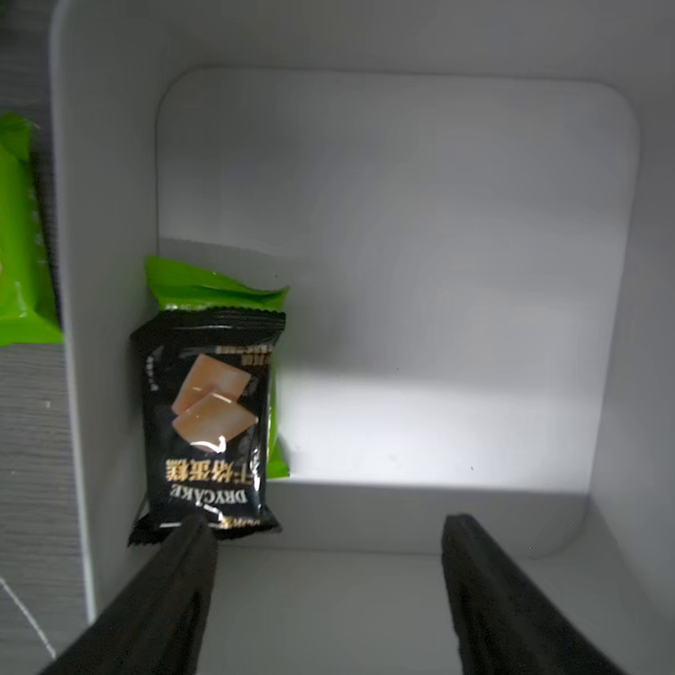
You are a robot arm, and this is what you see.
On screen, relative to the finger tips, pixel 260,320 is higher.
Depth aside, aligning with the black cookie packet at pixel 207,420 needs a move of 3.4 centimetres left and 0.9 centimetres up.
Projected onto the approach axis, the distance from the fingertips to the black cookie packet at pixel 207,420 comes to 3.3 centimetres.
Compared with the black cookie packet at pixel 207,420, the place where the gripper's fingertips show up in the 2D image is lower.
